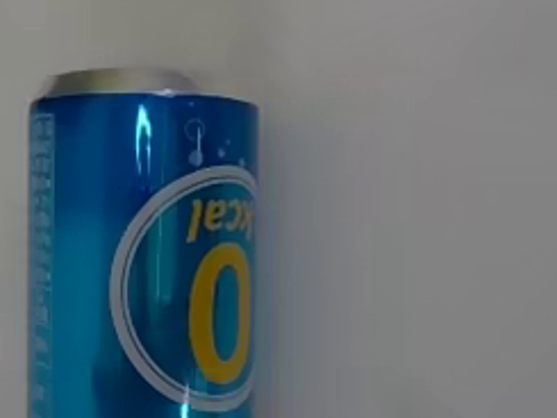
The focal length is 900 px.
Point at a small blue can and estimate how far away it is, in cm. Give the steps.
Pixel: (144, 380)
Endpoints: (28, 386), (251, 388)
Apparent size = √((251 − 28)² + (388 − 386)²) = 223 px
Actual size ≈ 4.9 cm
Distance from the camera = focal length × actual size ÷ apparent size = 900 × 4.9 ÷ 223 = 19.8 cm
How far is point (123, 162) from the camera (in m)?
0.183
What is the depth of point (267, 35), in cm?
22.3
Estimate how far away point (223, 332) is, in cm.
18.9
